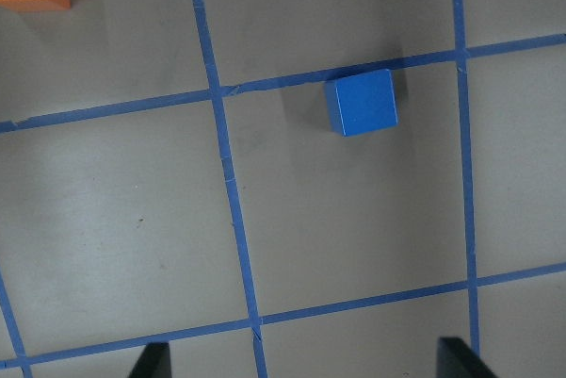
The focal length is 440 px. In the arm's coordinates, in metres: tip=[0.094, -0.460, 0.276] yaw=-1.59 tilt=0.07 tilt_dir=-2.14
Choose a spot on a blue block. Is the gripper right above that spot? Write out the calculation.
Blue block: at (362, 106)
Spot straight below the gripper: (263, 207)
Gap right in the picture ≈ 0.084 m
Gap up in the picture ≈ 0.097 m
Picture right, in the arm's axes = (cos(yaw), sin(yaw)) = (cos(-1.59), sin(-1.59)) = (-0.019, -1.000)
Picture up, in the arm's axes = (-sin(yaw), cos(yaw)) = (1.000, -0.019)
Move = gap right × picture right + gap up × picture up = 0.084 × (-0.019, -1.000) + 0.097 × (1.000, -0.019) = (0.095, -0.086) m
Target = tip + move = (0.094, -0.460) + (0.095, -0.086) = (0.189, -0.546) m
Distance to move = √(0.095² + (-0.086)²) = 0.128 m
Lined up (within 0.02 m)? 0.128 ≥ 0.02, so no
